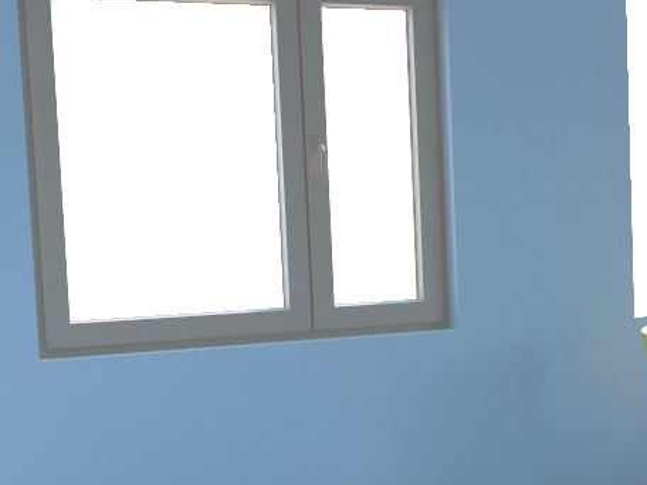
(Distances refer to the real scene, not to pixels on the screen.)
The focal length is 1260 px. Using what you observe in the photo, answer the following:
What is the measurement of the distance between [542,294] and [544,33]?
96 centimetres

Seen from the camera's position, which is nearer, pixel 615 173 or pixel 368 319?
pixel 368 319

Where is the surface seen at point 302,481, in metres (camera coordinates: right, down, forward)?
(-0.07, 0.82, 4.29)

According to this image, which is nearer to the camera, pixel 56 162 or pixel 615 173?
pixel 56 162

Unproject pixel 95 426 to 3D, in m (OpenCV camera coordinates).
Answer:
(-0.73, 0.59, 4.04)

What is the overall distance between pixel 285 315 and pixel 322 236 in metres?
0.31

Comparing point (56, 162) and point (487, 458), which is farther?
point (487, 458)

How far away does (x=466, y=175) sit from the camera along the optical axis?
178 inches

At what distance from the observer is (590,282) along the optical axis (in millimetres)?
4707

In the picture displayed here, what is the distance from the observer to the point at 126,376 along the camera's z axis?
4080mm

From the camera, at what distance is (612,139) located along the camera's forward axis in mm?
4748

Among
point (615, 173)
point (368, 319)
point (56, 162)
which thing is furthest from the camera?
point (615, 173)

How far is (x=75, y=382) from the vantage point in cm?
402

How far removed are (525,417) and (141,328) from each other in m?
1.46

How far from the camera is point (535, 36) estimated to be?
4634 millimetres

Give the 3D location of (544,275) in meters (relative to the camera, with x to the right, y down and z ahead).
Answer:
(0.82, 0.12, 4.64)

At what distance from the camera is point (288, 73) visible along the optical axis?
4.35 m

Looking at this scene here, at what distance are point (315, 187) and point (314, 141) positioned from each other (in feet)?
0.53

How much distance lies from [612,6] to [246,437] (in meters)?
2.12

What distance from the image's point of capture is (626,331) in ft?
15.6

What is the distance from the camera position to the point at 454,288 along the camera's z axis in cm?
453

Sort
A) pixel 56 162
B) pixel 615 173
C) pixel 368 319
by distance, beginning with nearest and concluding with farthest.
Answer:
pixel 56 162 → pixel 368 319 → pixel 615 173

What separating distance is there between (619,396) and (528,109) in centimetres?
115
